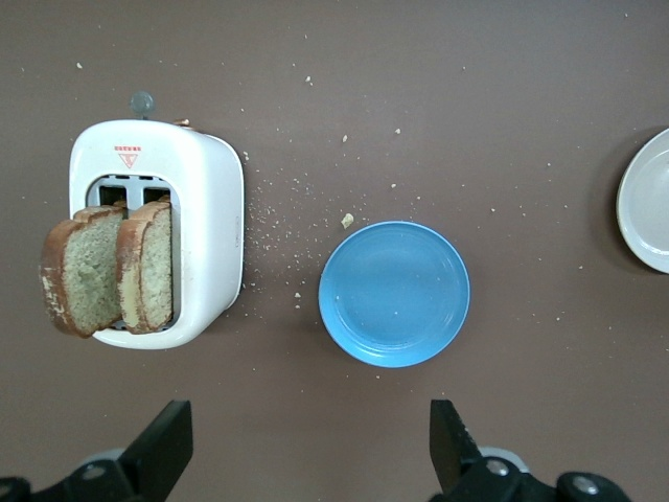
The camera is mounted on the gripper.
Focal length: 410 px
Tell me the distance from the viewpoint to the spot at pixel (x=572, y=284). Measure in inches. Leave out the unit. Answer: 21.7
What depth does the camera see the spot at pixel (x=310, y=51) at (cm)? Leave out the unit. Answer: 50.1
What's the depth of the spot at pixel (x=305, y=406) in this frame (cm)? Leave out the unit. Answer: 58.1
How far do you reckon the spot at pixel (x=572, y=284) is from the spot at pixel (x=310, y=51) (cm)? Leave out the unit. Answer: 46.3
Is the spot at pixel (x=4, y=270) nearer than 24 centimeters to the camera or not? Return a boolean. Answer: False
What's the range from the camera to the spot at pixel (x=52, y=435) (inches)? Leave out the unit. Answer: 23.1
